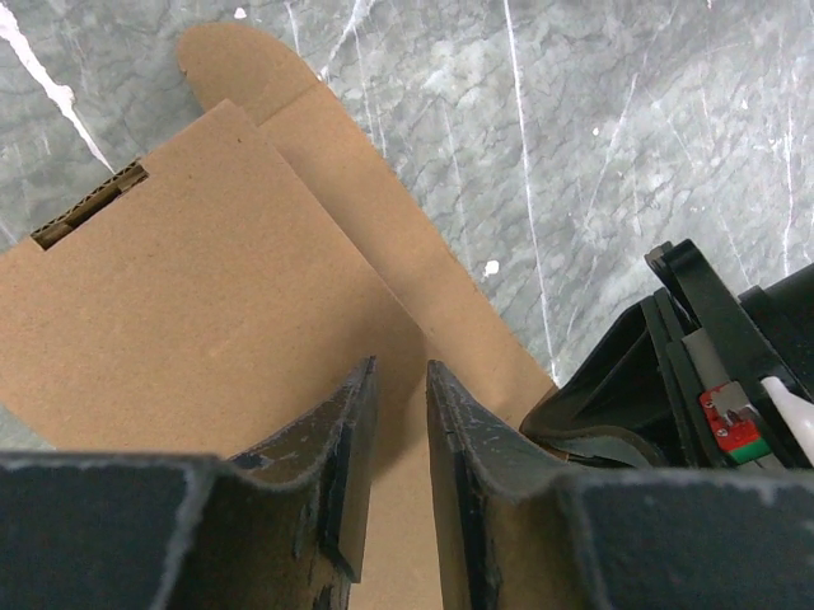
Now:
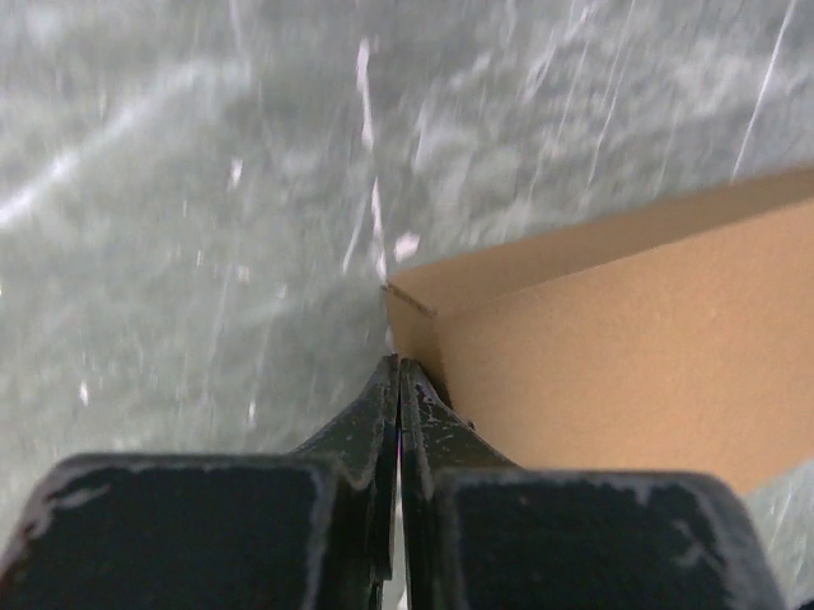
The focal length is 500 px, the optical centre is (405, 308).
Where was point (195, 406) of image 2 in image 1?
hidden
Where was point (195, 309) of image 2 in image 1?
hidden
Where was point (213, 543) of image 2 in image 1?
on the gripper
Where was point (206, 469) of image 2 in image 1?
on the gripper
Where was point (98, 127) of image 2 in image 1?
out of view
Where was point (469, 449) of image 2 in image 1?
on the gripper
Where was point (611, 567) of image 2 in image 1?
on the gripper
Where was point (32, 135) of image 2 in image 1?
out of view
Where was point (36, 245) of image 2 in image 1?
out of view
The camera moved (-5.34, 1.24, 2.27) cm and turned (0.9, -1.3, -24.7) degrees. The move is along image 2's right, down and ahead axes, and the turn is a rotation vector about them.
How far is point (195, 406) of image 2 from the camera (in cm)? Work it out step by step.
Same point in image 1: hidden, so can't triangulate
Depth by eye ~ 15.2 cm
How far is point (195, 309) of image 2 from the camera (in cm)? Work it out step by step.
Same point in image 1: hidden, so can't triangulate
Depth by eye ~ 14.7 cm
